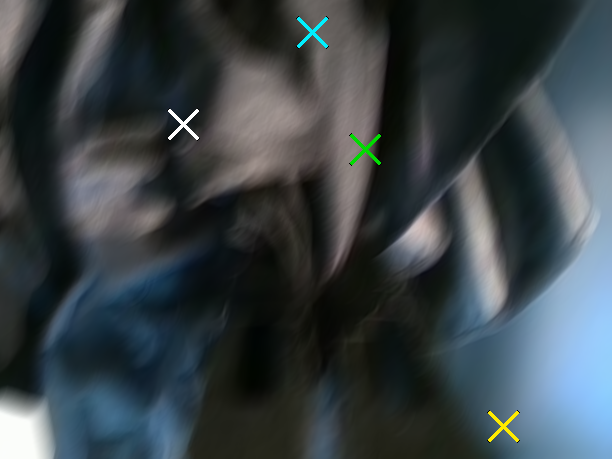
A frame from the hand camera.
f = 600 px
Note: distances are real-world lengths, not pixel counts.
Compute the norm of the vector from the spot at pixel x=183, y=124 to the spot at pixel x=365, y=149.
Approximately 0.036m
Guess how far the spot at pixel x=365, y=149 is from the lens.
Approximately 0.119m
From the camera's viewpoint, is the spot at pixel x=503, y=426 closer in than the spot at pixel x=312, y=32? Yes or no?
No
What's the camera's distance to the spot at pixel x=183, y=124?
Approximately 0.116m
